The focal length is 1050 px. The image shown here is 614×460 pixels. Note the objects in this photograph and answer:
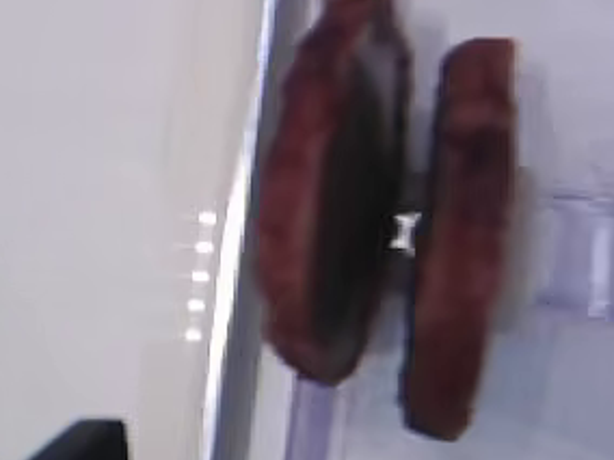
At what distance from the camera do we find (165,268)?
11.71 inches

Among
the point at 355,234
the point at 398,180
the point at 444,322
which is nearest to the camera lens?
the point at 444,322

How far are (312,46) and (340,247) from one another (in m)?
0.040

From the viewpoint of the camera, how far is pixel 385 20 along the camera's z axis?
0.227 m

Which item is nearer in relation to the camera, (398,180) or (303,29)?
(398,180)

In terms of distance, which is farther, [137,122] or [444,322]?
[137,122]

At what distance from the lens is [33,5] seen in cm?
29.9

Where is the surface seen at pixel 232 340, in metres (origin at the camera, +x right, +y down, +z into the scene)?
(-0.021, 0.031, 0.297)

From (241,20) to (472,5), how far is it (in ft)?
0.208

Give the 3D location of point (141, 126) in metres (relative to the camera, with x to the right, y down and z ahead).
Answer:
(-0.045, -0.029, 0.298)

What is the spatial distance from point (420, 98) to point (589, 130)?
47 mm

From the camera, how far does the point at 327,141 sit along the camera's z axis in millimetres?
200

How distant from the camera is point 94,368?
300 mm

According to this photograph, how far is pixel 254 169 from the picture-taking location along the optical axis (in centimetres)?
29.6

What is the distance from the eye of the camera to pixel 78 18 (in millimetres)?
298

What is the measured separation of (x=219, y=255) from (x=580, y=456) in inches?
4.56

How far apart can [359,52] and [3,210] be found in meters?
0.135

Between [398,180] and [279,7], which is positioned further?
[279,7]

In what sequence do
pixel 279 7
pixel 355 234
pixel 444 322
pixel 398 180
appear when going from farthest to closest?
pixel 279 7 → pixel 398 180 → pixel 355 234 → pixel 444 322

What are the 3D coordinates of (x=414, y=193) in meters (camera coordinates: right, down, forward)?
(0.029, -0.010, 0.285)

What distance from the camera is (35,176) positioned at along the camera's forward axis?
0.300m

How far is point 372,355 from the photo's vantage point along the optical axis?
0.294 m
